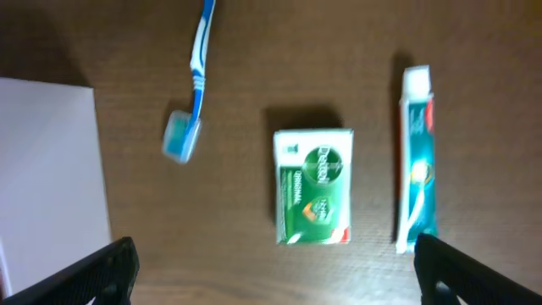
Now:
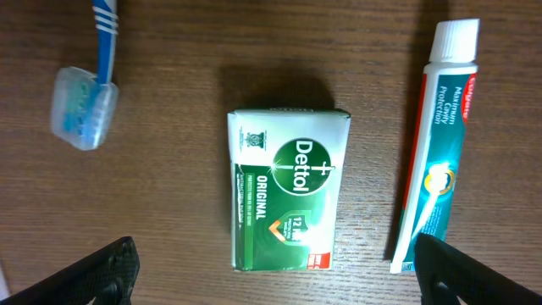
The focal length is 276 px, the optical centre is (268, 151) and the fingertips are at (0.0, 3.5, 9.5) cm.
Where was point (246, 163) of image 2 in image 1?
[286, 165]
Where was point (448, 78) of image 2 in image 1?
[414, 104]
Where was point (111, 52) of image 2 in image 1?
[201, 100]
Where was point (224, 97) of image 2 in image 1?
[269, 125]
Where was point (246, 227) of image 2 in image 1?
[287, 209]
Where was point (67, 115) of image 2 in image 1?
[172, 141]
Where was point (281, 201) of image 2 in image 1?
[310, 190]
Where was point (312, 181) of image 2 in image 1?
[330, 174]
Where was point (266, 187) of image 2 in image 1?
[300, 180]
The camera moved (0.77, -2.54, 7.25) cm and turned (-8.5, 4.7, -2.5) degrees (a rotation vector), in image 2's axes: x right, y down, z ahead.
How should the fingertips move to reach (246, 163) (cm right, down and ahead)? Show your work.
Match in image 1: (286, 165)
Lens distortion: small
Corrected for the turn = (286, 165) rotated by (8.5, -4.7, 2.5) degrees = (264, 124)
Parallax in y = 124 − 163 = -39 px
Pixels from centre = 124 − 151 = -27 px
Depth = (focal length × move down − pixels from centre × move ahead) / parallax = (276 × (-2.54) − (-27) × 7.25) / (-39) = (-701.04 − (-195.75)) / (-39) = -505.29 / (-39) = 13.0 cm
Right of the camera = (x − centre x) × depth / focal length = (246 − 268) × 13.0 / 276 = -1.0 cm
Down from the camera = (y − centre y) × depth / focal length = (163 − 151) × 13.0 / 276 = 0.6 cm
From the fingertips = (right, down, depth) − fingertips = (-1.0, 0.6, 13.0) − (0.0, 3.5, 9.5) = (-1.0, -2.9, 3.5) cm
Between the fingers? no
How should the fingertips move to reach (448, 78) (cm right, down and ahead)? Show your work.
Match in image 1: (414, 104)
Lens distortion: small
Corrected for the turn = (414, 104) rotated by (8.5, -4.7, 2.5) degrees = (393, 69)
Parallax in x = 393 − 448 = -55 px
Pixels from centre = 393 − 268 = 125 px
Depth = (focal length × move right − pixels from centre × move ahead) / parallax = (276 × 0.77 − 125 × 7.25) / (-55) = (212.52 − 906.25) / (-55) = -693.73 / (-55) = 12.6 cm
Right of the camera = (x − centre x) × depth / focal length = (448 − 268) × 12.6 / 276 = 8.2 cm
Down from the camera = (y − centre y) × depth / focal length = (78 − 151) × 12.6 / 276 = -3.3 cm
From the fingertips = (right, down, depth) − fingertips = (8.2, -3.3, 12.6) − (0.0, 3.5, 9.5) = (8.2, -6.8, 3.1) cm
Between the fingers? no
